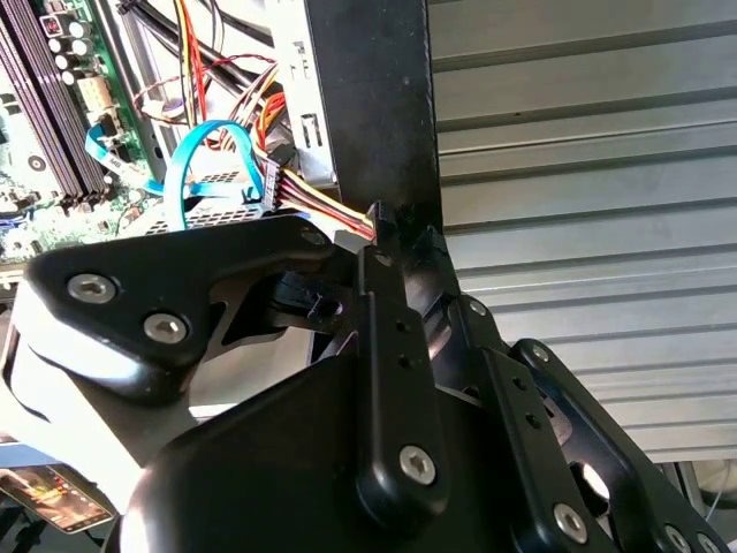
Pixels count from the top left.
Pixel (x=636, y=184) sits 33.5 centimetres from the camera.
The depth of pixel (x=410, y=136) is 15.0 centimetres.
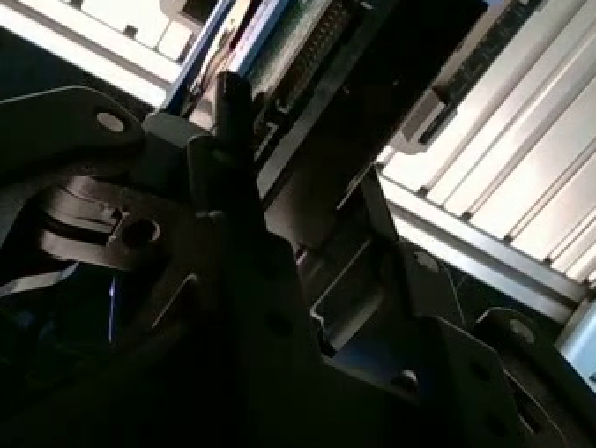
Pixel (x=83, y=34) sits 44.9 centimetres from the camera.
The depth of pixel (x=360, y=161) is 13.5 centimetres.
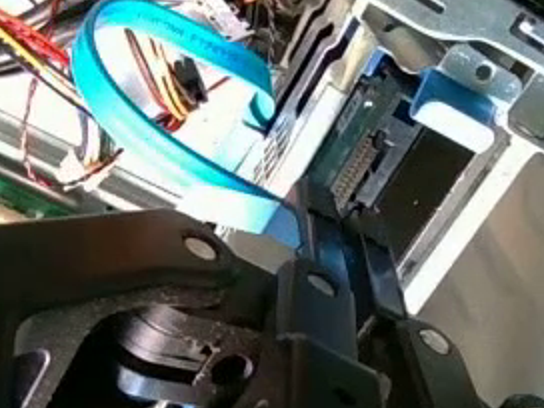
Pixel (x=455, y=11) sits 14.2 centimetres from the camera.
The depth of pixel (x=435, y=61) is 15.7 centimetres.
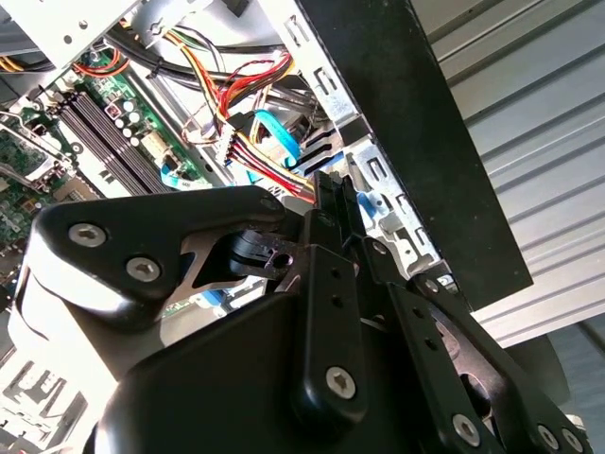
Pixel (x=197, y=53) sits 29.7 centimetres from the camera.
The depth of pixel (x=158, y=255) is 7.8 centimetres.
